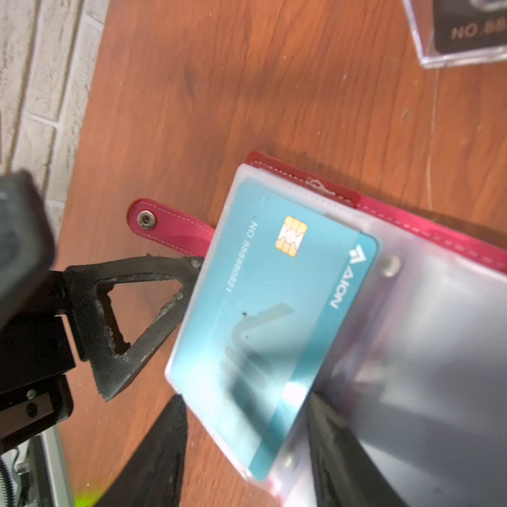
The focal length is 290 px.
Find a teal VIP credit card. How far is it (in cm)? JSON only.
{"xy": [290, 263], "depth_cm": 9.5}
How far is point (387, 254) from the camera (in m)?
0.08
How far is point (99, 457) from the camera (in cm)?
22.3
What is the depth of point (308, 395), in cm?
8.8
